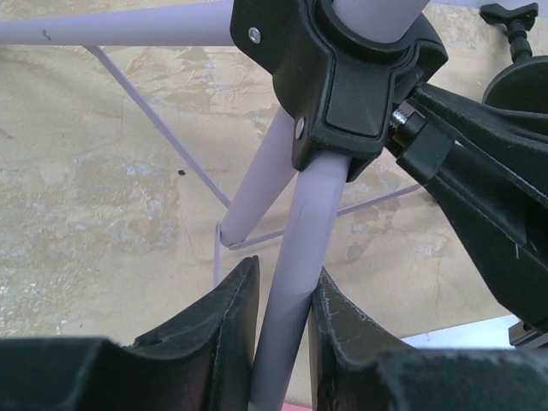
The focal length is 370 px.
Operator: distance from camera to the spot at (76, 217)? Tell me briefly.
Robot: That's 11 inches.
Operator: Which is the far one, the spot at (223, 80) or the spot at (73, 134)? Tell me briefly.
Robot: The spot at (223, 80), it's more distant.
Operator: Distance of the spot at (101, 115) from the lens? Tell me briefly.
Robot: Depth: 12 inches.
